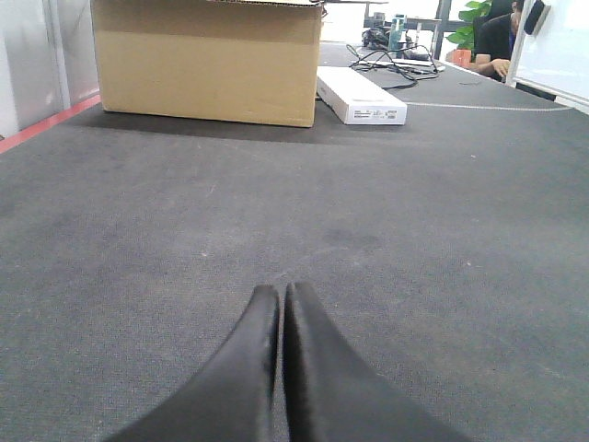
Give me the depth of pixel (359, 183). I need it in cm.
69.1 cm

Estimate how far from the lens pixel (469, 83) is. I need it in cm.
167.6 cm

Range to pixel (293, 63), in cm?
92.4 cm

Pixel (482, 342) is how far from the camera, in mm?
373 mm

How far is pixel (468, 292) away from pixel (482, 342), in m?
0.072 m

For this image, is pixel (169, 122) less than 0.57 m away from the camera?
no

